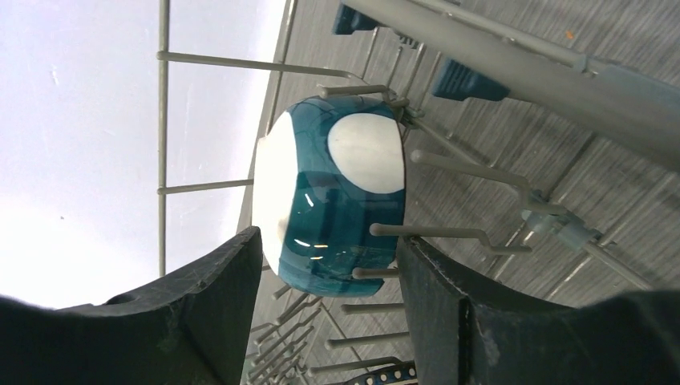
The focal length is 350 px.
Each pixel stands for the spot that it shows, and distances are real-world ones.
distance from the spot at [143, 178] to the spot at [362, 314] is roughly 34.2 cm
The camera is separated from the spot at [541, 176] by 18.9 cm.
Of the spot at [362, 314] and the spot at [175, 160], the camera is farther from the spot at [175, 160].
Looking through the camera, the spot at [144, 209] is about 50.1 cm away.
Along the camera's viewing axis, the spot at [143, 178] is 46.4 cm out.
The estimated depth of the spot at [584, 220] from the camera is 17.5 cm.
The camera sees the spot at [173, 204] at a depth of 51.9 cm.
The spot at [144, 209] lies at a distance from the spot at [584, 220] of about 51.9 cm.
